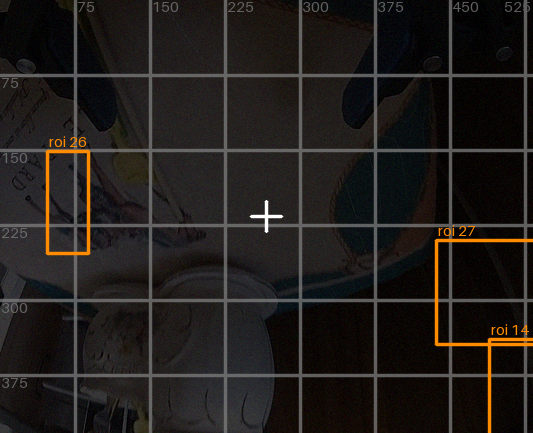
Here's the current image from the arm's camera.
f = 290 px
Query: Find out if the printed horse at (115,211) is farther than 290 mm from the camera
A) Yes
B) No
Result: B
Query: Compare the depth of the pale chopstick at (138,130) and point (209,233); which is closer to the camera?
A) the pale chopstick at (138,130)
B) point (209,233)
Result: A
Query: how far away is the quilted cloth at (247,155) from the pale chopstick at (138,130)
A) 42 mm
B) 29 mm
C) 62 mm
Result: C
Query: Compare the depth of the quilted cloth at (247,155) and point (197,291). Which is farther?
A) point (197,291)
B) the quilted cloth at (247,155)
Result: A
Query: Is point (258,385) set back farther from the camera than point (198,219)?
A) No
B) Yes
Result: A
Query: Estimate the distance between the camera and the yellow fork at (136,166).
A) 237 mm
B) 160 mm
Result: B
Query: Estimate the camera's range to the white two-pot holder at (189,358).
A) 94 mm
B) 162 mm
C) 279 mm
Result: B
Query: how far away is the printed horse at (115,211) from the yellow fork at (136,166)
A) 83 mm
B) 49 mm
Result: B
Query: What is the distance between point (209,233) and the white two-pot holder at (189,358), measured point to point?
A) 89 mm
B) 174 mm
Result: A
